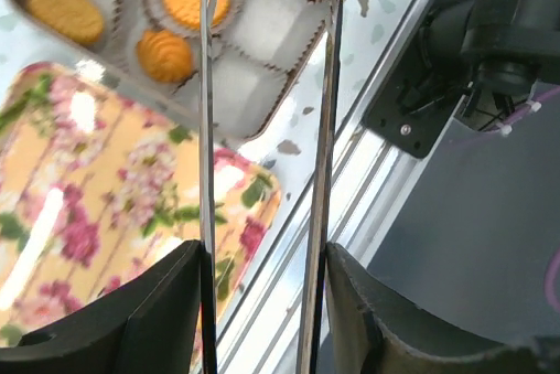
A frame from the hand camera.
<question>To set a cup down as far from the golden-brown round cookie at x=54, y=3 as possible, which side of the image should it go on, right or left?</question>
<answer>right</answer>
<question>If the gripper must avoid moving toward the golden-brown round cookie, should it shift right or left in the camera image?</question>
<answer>right</answer>
